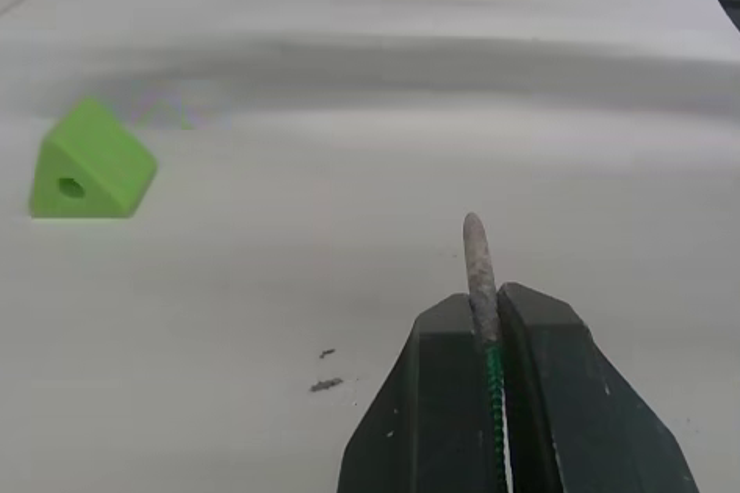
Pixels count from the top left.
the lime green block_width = 36 mm
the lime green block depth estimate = 185 mm
